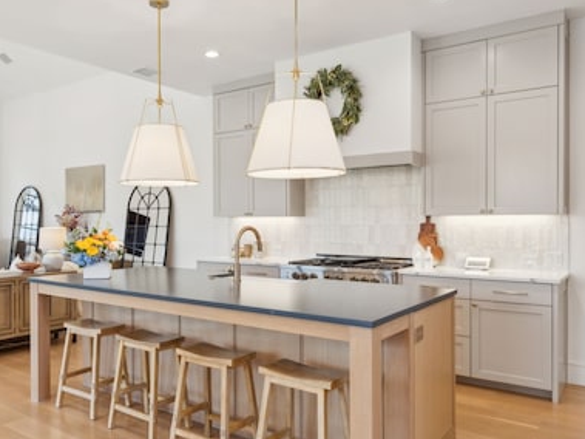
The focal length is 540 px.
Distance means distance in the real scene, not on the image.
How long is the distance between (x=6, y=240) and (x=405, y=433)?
27.3 ft

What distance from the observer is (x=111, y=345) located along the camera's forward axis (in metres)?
3.80

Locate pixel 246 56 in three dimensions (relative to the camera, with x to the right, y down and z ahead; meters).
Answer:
(-0.44, -1.52, 5.02)

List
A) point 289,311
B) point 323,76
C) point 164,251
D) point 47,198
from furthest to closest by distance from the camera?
1. point 47,198
2. point 164,251
3. point 323,76
4. point 289,311

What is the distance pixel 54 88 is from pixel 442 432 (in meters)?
7.61

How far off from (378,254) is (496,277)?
126 centimetres

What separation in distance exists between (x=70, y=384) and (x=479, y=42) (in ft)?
13.9

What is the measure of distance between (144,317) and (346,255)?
2.36m

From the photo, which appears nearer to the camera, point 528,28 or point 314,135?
point 314,135

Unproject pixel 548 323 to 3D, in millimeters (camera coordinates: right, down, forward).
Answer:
(1775, 733, 3999)

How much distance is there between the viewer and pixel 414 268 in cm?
466

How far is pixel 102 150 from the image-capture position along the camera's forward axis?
7507 millimetres

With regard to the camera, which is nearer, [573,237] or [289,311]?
[289,311]

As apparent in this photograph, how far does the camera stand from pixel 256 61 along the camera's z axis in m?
5.17

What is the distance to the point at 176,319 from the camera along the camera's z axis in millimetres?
3491

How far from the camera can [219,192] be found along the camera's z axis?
5914 millimetres

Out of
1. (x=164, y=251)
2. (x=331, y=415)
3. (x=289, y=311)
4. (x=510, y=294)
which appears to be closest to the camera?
(x=289, y=311)

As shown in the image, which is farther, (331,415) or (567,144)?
(567,144)

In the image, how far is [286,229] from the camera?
5.84 meters

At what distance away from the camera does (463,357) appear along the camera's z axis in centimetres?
431

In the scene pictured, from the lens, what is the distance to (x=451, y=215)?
4.78 metres

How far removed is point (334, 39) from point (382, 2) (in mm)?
767

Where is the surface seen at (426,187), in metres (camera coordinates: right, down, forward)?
(1.13, -0.27, 4.79)
